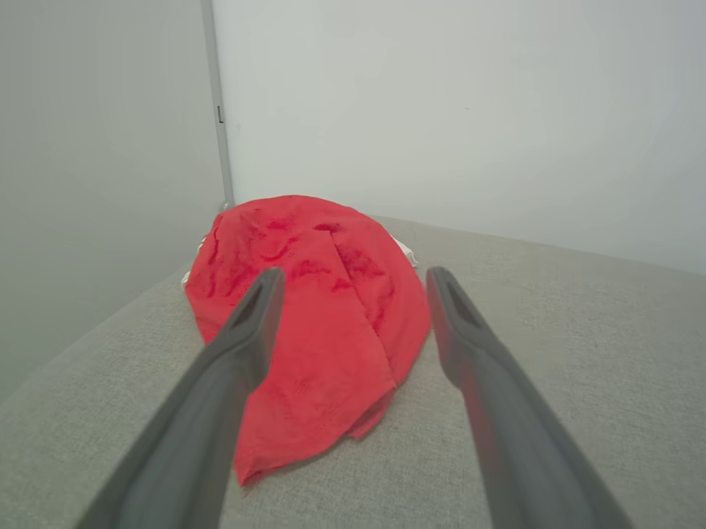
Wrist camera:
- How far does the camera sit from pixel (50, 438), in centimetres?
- I'd say 25.2 centimetres.
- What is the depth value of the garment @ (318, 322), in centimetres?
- Around 28.8 centimetres.
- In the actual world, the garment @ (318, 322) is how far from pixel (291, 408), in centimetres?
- 6.6 centimetres
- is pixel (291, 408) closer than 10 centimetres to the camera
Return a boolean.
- False
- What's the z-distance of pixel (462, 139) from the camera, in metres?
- Maybe 0.661 metres.
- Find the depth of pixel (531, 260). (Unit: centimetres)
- Depth: 43.4 centimetres.
